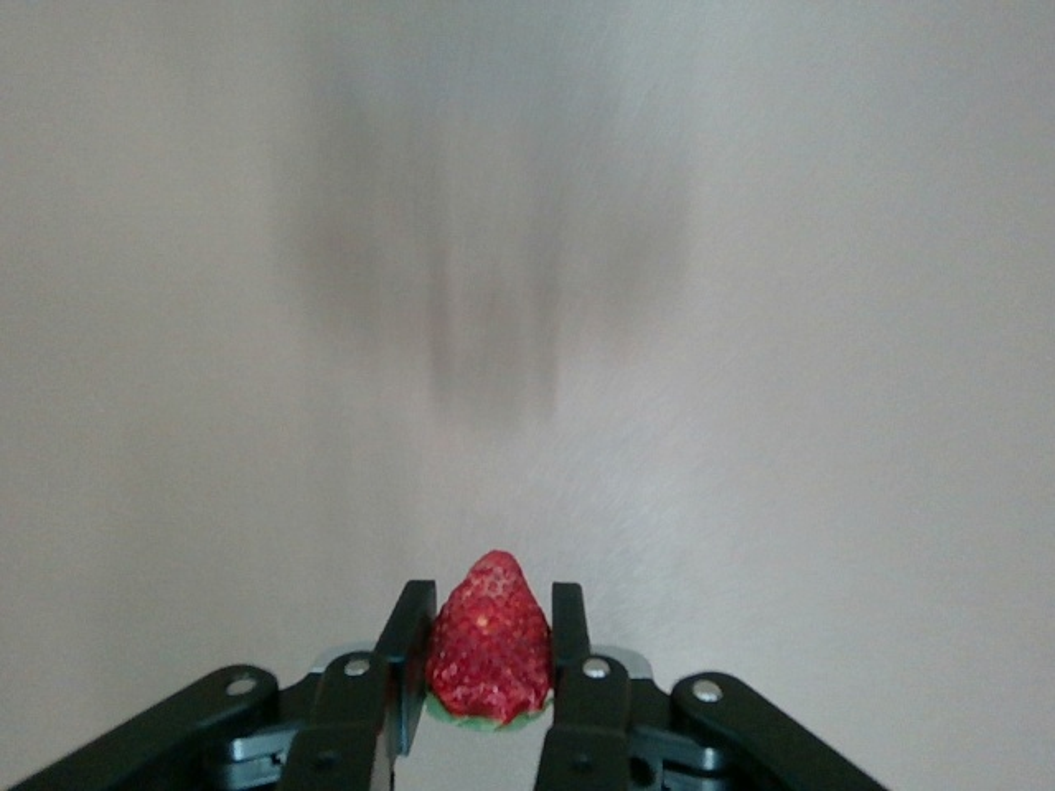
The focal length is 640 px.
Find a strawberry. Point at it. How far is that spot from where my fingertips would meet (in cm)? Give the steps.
Where the fingertips would meet: at (492, 644), depth ≈ 16.4 cm
Strawberry: at (488, 643), depth ≈ 12.7 cm
Forward = object depth - fingertip depth = 12.7 - 16.4 = -3.7 cm
Right of the fingertips ≈ 0.2 cm
Down from the fingertips ≈ -1.4 cm
Straight-line distance = √(forward² + right² + down²) = √((-3.7)² + 0.2² + (-1.4)²) = 4.0 cm
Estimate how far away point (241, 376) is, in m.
0.23
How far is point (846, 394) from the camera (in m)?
0.22
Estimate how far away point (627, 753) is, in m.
0.09
